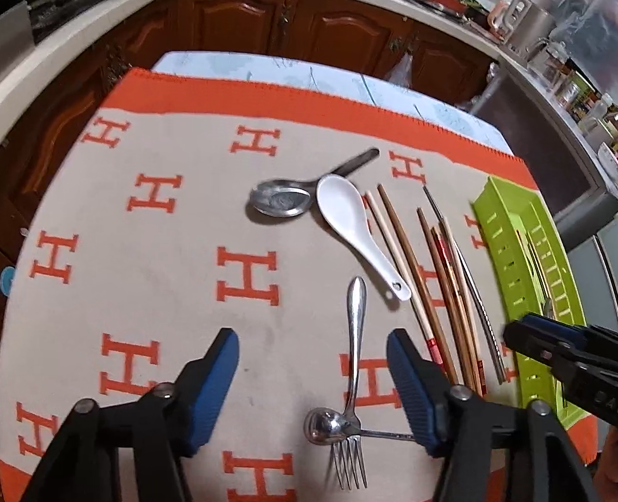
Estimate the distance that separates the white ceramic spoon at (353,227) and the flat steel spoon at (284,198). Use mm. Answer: 63
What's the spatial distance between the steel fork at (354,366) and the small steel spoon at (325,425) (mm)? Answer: 48
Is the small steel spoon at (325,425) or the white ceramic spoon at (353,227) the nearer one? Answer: small steel spoon
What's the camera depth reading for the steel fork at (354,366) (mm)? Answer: 196
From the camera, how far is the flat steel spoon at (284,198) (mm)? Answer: 243
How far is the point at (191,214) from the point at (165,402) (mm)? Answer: 185
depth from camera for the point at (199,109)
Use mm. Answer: 294
